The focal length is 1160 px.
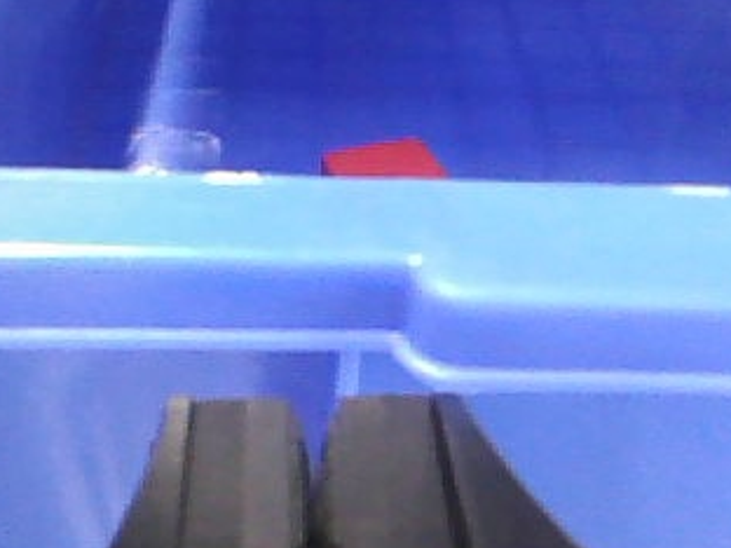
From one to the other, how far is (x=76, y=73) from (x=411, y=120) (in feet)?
0.436

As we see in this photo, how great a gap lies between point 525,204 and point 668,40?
0.397 m

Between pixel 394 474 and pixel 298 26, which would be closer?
pixel 394 474

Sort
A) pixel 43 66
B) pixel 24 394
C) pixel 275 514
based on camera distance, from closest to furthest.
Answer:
pixel 275 514
pixel 24 394
pixel 43 66

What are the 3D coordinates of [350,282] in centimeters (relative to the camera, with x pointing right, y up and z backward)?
(-0.2, -0.1, -14.3)

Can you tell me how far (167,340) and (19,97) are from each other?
0.228 meters

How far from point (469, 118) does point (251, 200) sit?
327 mm

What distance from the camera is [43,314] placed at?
0.144 metres

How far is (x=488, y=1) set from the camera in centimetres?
54.4

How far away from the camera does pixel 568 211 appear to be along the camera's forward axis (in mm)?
153

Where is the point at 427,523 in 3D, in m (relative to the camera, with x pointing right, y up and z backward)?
(0.005, -0.019, -0.094)

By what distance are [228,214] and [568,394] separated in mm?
57

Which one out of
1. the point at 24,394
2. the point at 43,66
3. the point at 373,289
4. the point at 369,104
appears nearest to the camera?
the point at 373,289

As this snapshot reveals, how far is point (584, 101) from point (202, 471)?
1.322ft

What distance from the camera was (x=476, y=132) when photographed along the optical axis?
1.499ft

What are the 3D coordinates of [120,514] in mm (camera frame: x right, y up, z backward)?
(-40, -39, -193)

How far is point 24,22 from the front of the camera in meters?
0.353

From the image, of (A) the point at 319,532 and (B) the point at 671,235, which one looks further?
(B) the point at 671,235

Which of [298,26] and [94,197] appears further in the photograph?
[298,26]

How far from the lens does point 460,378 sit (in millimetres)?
149

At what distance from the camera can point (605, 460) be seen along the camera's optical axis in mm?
179

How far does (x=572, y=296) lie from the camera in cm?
14.2

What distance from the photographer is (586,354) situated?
147 millimetres
